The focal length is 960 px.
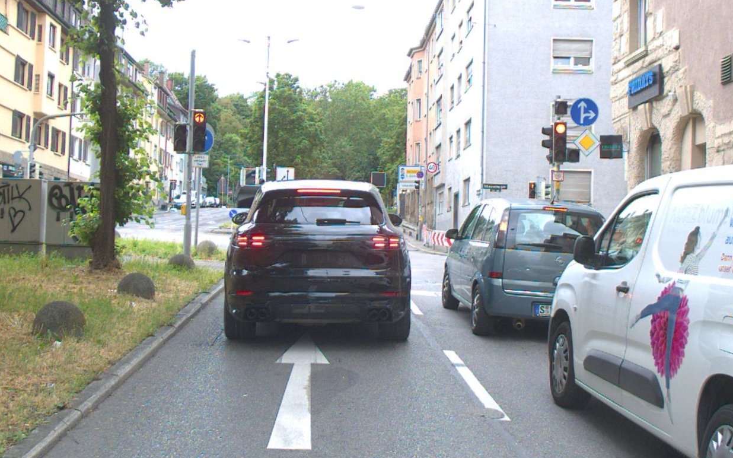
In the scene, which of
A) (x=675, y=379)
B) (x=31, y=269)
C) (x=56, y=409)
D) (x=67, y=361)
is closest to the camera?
(x=675, y=379)

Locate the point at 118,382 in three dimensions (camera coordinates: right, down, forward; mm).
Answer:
(-1951, 1156, 7543)

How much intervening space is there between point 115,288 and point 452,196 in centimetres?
4138

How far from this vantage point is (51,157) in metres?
62.2

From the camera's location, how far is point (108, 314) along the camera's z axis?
1014cm

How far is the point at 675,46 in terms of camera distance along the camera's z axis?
18.9 metres

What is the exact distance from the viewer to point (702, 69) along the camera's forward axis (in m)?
17.6

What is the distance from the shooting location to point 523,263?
10936 millimetres

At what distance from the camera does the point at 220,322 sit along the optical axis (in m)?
11.8

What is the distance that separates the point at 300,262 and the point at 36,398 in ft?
11.3

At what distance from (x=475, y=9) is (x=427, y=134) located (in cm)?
2060

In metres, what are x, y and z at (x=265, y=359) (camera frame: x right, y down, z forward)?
(-0.97, 1.20, 9.27)

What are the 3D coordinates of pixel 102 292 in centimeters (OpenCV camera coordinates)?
(-350, 80, 1265)

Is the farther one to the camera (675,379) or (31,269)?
(31,269)

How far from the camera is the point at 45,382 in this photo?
7116 mm

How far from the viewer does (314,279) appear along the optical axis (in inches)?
364

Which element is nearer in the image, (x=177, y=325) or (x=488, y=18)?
(x=177, y=325)

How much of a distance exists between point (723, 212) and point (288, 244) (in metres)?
4.95

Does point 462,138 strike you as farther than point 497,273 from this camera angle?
Yes

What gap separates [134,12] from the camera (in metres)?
14.1

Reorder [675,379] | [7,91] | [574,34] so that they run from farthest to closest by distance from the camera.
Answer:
[7,91], [574,34], [675,379]

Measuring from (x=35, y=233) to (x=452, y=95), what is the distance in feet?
129

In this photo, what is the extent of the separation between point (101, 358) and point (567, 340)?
385 centimetres
